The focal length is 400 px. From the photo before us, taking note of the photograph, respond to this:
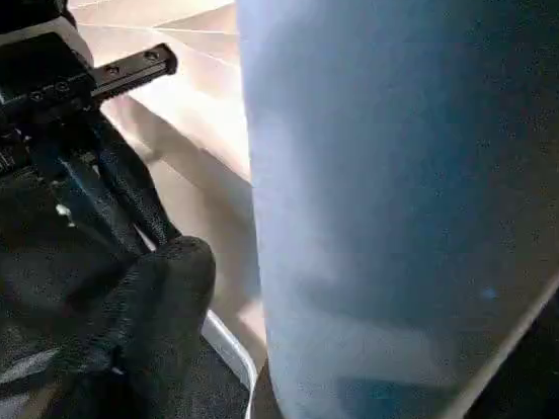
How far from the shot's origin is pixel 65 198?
0.518 feet

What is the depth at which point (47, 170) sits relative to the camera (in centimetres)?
15.8

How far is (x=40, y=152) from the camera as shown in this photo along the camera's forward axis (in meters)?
0.159

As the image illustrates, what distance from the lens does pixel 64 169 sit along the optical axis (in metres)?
0.158

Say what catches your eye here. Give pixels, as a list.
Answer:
- leg (420, 210)
